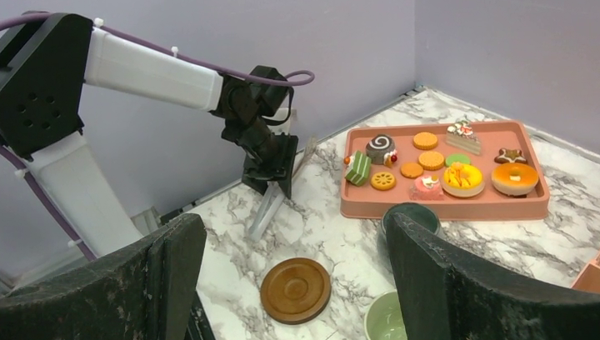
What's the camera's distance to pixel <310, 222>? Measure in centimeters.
Roughly 66.2 centimeters.
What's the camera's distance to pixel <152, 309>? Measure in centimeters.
Roughly 10.0 centimeters.
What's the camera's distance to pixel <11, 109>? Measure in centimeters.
Roughly 30.2 centimeters.
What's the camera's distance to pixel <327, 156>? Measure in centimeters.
Roughly 79.9 centimeters.
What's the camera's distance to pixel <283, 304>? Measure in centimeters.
Roughly 53.3 centimeters.
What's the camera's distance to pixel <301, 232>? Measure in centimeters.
Roughly 64.5 centimeters.
